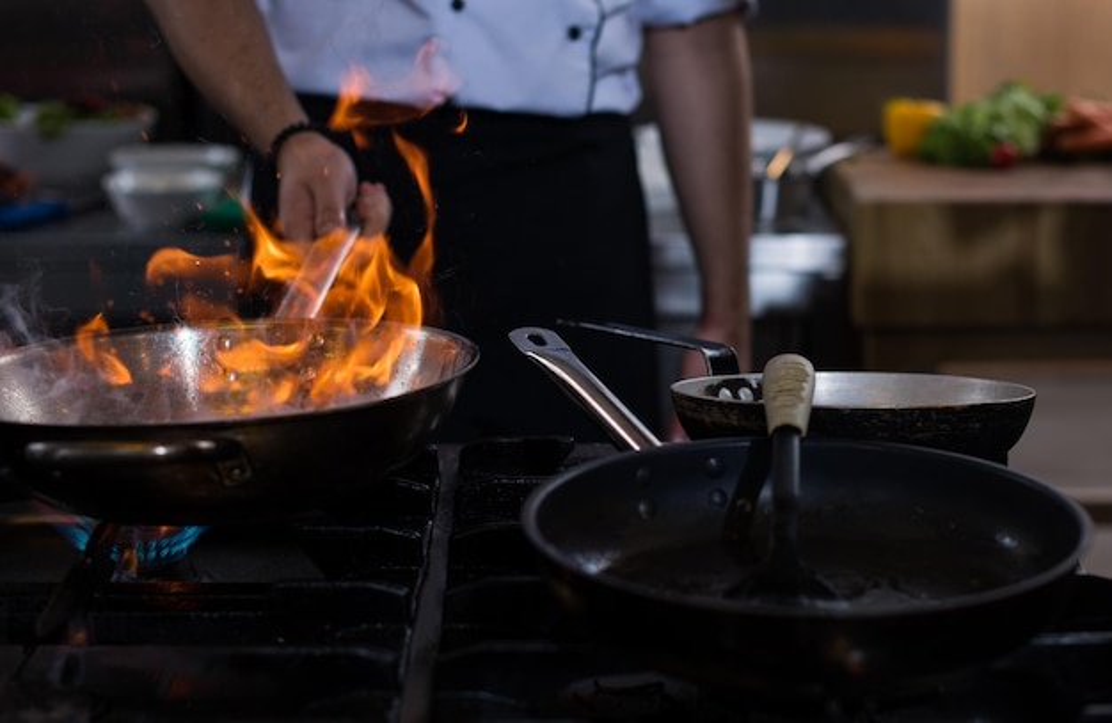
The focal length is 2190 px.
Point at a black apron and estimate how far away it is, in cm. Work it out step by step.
Location: (523, 254)
Opposite edges: (444, 109), (658, 429)
Span in pixels = √((658 − 444)² + (429 − 109)²) = 385 px
Actual span ≈ 33.9 cm
Distance from the camera = focal length × actual span / span in pixels = 2190 × 33.9 / 385 = 192.8 cm
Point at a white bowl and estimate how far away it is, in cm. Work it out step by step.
Location: (176, 157)
Opposite edges: (109, 155), (240, 157)
Span in pixels = √((240 − 109)² + (157 − 155)²) = 131 px
Actual span ≈ 15.5 cm
Distance from the camera = focal length × actual span / span in pixels = 2190 × 15.5 / 131 = 259.1 cm
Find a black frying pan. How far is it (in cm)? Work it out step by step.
Location: (858, 532)
Opposite edges: (523, 521), (1066, 590)
Span in pixels = √((1066 − 523)² + (590 − 521)²) = 547 px
Actual span ≈ 30.3 cm
Distance from the camera = focal length × actual span / span in pixels = 2190 × 30.3 / 547 = 121.3 cm
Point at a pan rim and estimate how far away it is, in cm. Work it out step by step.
Location: (814, 613)
Opposite edges: (526, 533), (1086, 549)
Span in pixels = √((1086 − 526)² + (549 − 533)²) = 560 px
Actual span ≈ 28.2 cm
Distance from the camera = focal length × actual span / span in pixels = 2190 × 28.2 / 560 = 110.3 cm
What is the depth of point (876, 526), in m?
1.244
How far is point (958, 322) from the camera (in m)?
2.407
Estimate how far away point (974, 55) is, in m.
2.998
